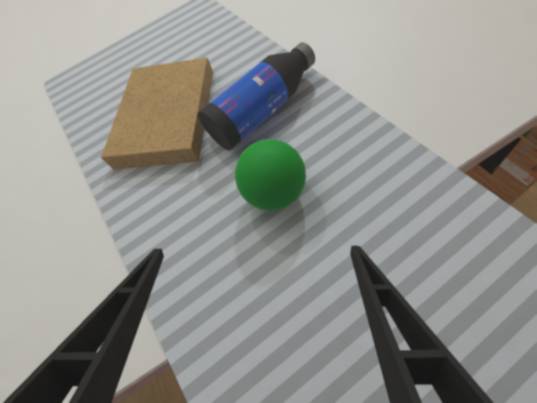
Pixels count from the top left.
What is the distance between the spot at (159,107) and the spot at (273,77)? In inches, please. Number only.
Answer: 5.8
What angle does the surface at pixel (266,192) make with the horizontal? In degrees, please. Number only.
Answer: 61
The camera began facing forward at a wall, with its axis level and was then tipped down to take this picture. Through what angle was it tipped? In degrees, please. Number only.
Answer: 59
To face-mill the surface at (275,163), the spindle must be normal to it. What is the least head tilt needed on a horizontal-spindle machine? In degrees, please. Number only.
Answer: 67
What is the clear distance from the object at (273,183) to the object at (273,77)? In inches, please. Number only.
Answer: 1.4
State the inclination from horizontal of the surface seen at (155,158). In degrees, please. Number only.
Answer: 90
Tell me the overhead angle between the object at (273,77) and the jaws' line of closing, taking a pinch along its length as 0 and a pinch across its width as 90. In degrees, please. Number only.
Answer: 45
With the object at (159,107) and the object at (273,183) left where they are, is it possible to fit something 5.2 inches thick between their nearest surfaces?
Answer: no
